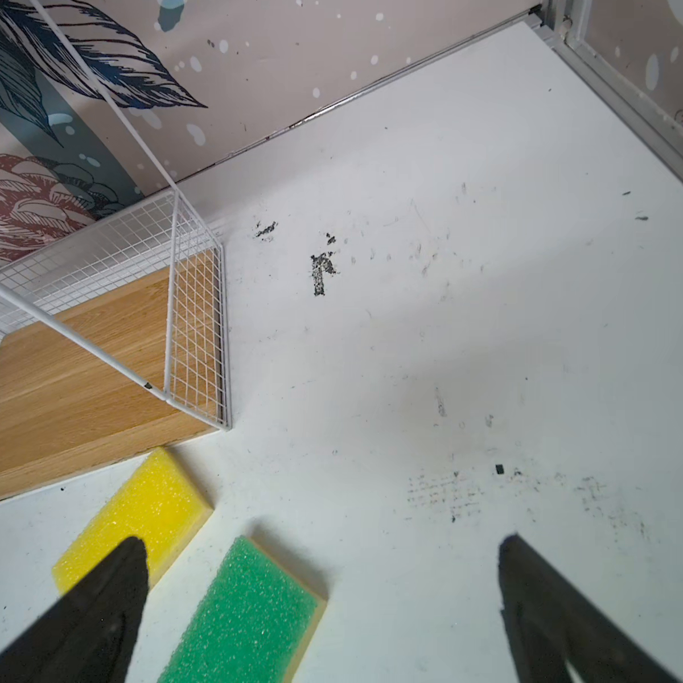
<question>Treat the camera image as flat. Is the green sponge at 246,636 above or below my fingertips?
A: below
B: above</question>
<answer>A</answer>
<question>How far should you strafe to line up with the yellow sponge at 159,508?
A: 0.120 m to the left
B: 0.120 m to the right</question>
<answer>A</answer>
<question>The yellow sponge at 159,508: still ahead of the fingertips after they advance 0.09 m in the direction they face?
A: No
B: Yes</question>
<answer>B</answer>
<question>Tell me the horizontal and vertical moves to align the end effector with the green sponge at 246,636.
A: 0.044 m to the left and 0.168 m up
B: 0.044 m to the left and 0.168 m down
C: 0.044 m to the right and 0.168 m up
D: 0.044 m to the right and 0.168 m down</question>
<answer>B</answer>
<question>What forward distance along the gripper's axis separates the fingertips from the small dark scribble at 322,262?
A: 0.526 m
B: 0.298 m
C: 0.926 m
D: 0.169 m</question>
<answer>B</answer>
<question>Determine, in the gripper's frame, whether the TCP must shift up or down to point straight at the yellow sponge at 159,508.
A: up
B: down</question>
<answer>B</answer>
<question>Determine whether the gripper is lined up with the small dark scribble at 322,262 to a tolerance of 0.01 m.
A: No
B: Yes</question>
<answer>A</answer>
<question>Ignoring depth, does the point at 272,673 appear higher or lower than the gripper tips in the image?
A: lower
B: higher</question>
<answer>A</answer>
